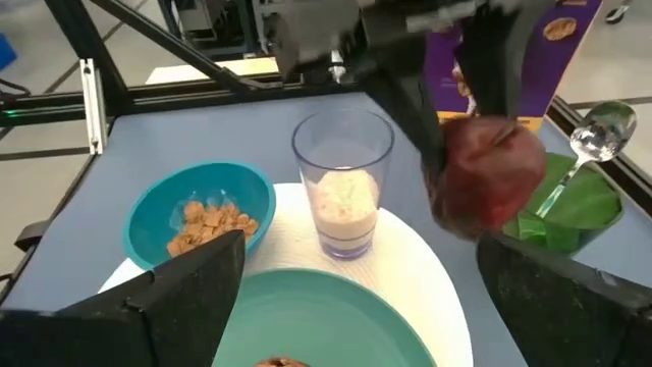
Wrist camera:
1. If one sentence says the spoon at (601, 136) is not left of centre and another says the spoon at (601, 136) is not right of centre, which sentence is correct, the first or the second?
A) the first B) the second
A)
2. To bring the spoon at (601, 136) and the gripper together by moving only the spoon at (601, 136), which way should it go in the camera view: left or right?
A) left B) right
A)
